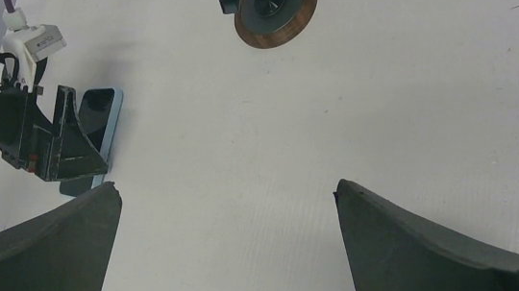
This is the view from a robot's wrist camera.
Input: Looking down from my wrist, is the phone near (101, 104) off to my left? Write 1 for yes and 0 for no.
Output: 1
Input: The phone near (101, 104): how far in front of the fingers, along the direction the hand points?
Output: about 10.7 inches
